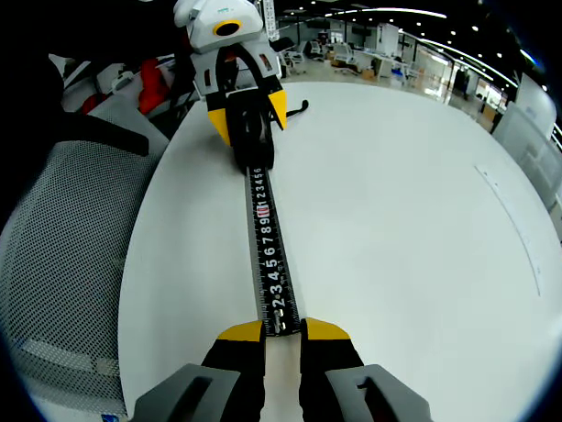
- what depth is the case seen at (251,137) at
No need to be exact. Say it as you would aloud.
- One hundred ninety-two millimetres
- Can you measure the blade seen at (268,257) to the case seen at (251,137)? No need to be exact. Say it as you would aloud.
- One hundred twenty-four millimetres
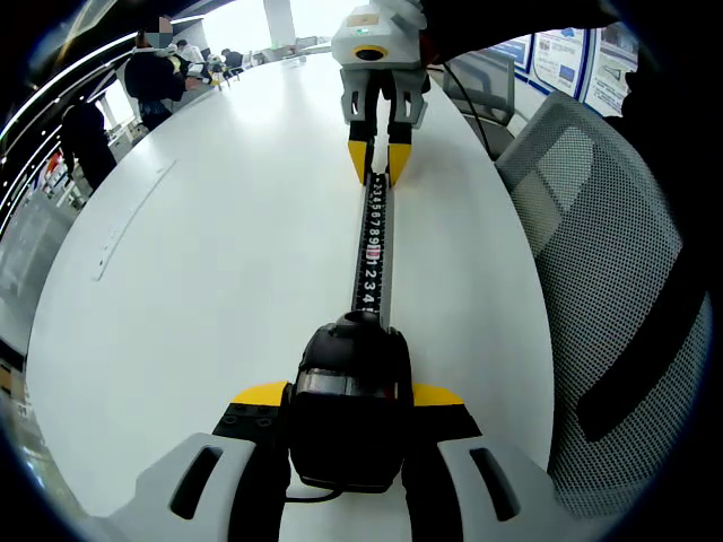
- what depth is the blade seen at (371,243) at
No need to be exact. Say it as you would aloud.
- Two hundred two millimetres
- Can you measure the blade seen at (371,243) to the black tape measure case seen at (349,391)? No need to be exact. Say it as you would aloud.
- One hundred forty-eight millimetres
